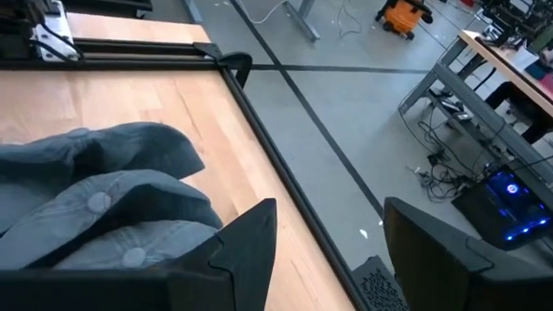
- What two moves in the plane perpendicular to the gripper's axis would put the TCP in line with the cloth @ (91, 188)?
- Left by 187 millimeters, down by 57 millimeters.
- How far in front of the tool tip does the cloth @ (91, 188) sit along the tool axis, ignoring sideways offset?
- About 131 millimeters.
